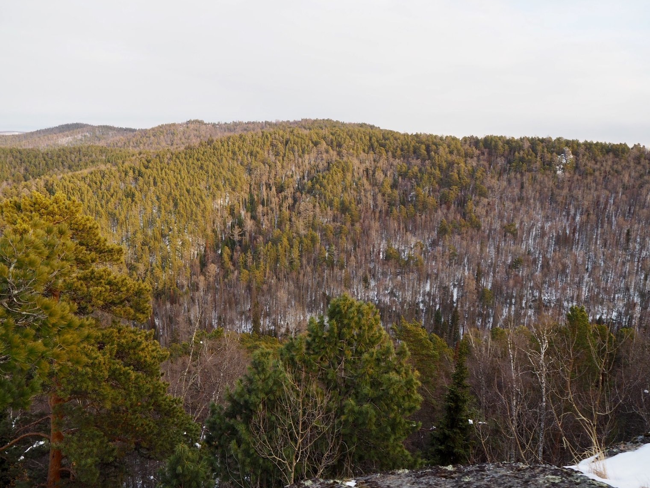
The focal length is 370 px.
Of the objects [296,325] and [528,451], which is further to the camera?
[296,325]

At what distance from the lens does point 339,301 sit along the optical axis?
1025 centimetres

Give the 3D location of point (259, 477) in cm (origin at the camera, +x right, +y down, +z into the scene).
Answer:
(-140, 496, 788)

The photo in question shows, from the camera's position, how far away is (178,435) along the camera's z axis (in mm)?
9610

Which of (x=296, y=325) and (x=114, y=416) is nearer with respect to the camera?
(x=114, y=416)

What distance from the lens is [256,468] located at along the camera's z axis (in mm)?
8040

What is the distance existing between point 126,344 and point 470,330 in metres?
23.3

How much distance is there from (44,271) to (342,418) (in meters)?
6.47

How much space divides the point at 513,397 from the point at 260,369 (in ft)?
21.7

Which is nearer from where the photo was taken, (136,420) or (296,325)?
(136,420)

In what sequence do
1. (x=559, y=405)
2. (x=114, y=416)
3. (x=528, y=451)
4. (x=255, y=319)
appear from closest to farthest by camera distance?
(x=114, y=416) < (x=528, y=451) < (x=559, y=405) < (x=255, y=319)

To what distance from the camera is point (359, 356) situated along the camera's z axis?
32.7ft

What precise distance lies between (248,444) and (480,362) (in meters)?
17.1

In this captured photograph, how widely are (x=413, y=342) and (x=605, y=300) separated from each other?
3062 inches

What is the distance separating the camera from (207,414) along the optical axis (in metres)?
20.2

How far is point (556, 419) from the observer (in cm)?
800

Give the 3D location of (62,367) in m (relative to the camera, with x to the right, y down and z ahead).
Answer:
(-4.04, 1.90, 5.68)

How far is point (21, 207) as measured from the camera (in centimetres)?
924

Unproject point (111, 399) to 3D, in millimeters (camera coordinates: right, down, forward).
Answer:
(-4945, 3598, 8559)

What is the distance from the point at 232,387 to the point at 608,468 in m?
19.2

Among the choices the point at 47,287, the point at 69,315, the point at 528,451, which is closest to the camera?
the point at 69,315

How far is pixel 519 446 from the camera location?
24.0ft

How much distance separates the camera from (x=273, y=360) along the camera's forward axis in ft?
29.6
